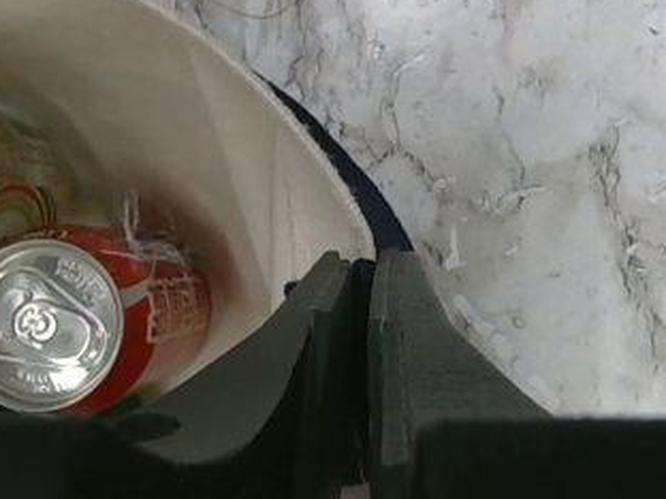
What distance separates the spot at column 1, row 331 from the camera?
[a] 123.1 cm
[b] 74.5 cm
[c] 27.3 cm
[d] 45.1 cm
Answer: c
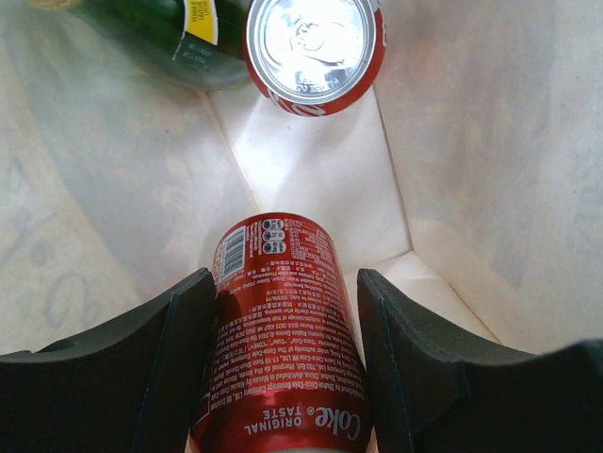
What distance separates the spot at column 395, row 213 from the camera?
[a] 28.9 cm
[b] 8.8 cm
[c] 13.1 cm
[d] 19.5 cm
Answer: a
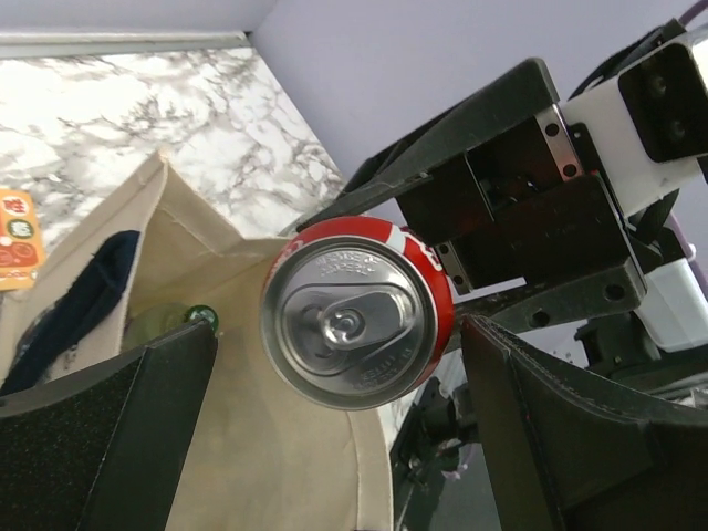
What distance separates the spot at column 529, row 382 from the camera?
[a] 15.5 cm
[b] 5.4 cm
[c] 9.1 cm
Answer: c
